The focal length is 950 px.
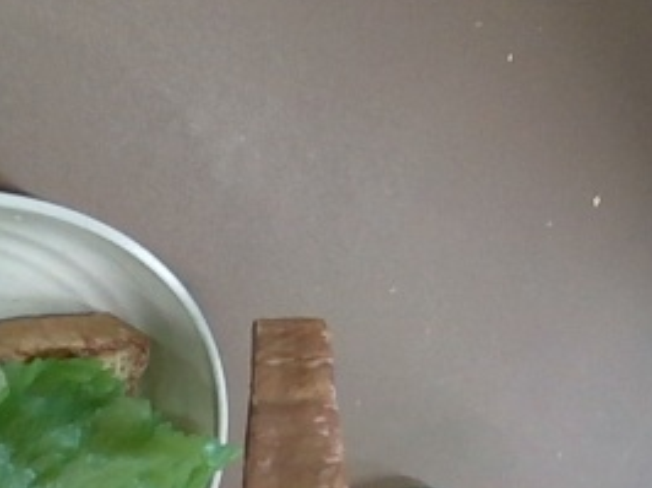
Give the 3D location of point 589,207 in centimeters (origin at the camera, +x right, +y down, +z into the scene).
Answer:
(12.5, -1.7, 45.4)

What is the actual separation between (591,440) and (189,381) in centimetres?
37.3

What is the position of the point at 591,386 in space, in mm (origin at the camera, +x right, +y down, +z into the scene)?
(156, 83, 546)

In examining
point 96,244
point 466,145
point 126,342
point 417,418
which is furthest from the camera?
point 417,418

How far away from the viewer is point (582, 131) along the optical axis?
42.1 centimetres

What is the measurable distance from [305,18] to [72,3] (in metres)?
0.075

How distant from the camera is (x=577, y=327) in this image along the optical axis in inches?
19.71

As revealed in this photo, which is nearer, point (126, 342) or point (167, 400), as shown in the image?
point (126, 342)

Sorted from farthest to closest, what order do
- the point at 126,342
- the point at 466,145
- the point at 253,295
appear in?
the point at 466,145 > the point at 253,295 > the point at 126,342

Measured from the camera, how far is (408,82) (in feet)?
1.082

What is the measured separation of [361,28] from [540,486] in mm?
352

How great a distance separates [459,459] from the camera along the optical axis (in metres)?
0.470

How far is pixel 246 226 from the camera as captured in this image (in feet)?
1.003

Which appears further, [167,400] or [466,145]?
[466,145]

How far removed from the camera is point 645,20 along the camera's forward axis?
0.419 metres

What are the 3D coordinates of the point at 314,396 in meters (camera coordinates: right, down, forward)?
(-0.002, 0.029, 0.177)

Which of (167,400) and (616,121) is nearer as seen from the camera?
(167,400)

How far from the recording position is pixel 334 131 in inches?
12.43

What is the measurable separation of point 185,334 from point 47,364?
0.042 metres

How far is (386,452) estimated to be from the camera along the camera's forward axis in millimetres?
420

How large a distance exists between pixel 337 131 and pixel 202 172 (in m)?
0.053

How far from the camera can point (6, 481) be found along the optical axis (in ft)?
0.733

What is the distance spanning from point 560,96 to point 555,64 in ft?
0.057
